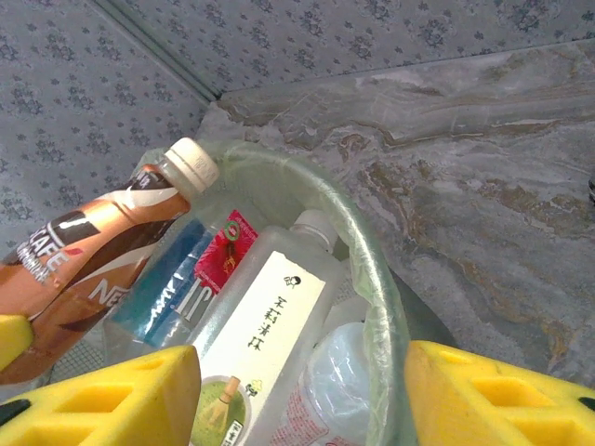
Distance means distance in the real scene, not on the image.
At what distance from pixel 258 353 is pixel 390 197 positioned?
35.7cm

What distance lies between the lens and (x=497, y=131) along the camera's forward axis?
43.6cm

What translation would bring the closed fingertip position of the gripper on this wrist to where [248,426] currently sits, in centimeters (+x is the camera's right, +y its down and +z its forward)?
(-2.2, 5.1, 6.0)

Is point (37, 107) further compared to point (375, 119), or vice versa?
point (37, 107)

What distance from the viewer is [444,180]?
44.9 cm

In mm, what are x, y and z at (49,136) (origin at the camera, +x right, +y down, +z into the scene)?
(-450, -158, 649)

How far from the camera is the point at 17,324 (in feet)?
0.555

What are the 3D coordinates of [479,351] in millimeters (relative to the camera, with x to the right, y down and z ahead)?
(179, 128, 358)

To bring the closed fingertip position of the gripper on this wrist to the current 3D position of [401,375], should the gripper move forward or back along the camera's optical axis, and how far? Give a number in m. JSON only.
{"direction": "forward", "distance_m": 0.033}

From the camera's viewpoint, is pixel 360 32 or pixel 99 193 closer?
pixel 360 32

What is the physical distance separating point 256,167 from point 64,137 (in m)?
0.621

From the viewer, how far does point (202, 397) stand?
0.500 ft

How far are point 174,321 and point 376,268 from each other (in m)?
0.117

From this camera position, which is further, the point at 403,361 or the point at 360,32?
the point at 360,32

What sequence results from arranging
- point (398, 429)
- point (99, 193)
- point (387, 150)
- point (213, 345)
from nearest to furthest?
point (398, 429), point (213, 345), point (387, 150), point (99, 193)

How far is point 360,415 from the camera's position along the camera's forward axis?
0.541 feet

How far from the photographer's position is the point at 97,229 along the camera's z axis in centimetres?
19.0

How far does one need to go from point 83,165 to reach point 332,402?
711 millimetres

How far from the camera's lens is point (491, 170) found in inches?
16.60

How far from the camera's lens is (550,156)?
39.1 cm

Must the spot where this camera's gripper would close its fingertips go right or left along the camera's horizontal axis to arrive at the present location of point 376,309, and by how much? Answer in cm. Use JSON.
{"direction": "right", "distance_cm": 2.8}

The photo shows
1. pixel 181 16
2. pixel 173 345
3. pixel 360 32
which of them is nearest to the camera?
pixel 173 345

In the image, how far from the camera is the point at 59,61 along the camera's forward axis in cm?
64.6

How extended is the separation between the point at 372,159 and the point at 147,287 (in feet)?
1.285

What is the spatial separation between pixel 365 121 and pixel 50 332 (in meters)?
0.492

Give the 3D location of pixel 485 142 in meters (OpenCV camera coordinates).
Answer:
(0.228, -0.099, 0.439)

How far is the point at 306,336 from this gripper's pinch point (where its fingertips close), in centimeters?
9.2
